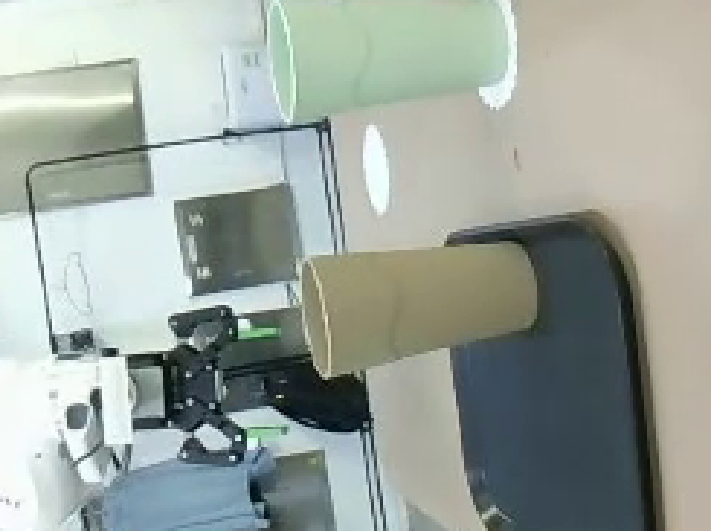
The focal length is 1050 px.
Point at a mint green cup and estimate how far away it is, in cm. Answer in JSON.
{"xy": [340, 53], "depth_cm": 67.0}
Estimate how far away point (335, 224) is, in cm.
456.7
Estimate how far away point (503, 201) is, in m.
0.784
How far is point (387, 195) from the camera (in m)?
1.093
